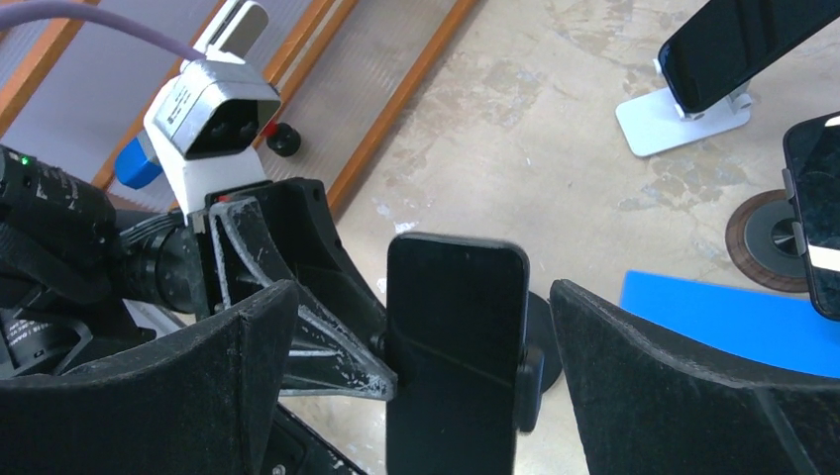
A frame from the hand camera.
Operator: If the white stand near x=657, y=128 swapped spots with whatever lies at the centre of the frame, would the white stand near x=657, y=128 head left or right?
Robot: Left.
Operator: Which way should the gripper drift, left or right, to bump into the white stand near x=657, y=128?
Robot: Right.
